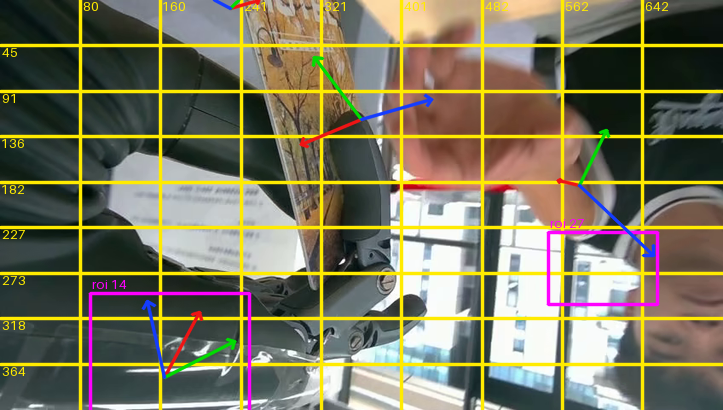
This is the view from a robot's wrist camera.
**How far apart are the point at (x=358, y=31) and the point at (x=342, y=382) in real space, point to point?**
The point at (x=358, y=31) and the point at (x=342, y=382) are 3.77 m apart.

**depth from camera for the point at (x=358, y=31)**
The camera sees the point at (x=358, y=31) at a depth of 1.32 m.

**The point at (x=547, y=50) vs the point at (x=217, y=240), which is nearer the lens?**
Checking the point at (x=547, y=50) against the point at (x=217, y=240), the one with less depth is the point at (x=547, y=50).

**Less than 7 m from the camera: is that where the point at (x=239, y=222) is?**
Yep.

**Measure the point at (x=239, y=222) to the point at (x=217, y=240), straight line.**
From the point at (x=239, y=222) to the point at (x=217, y=240) it is 0.31 m.

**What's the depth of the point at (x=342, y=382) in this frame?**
The range from the camera to the point at (x=342, y=382) is 4.07 m.

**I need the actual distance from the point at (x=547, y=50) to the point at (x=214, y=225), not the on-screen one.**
The Euclidean distance from the point at (x=547, y=50) to the point at (x=214, y=225) measures 3.47 m.

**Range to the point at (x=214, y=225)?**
From the viewpoint of this photo, the point at (x=214, y=225) is 3.69 m away.

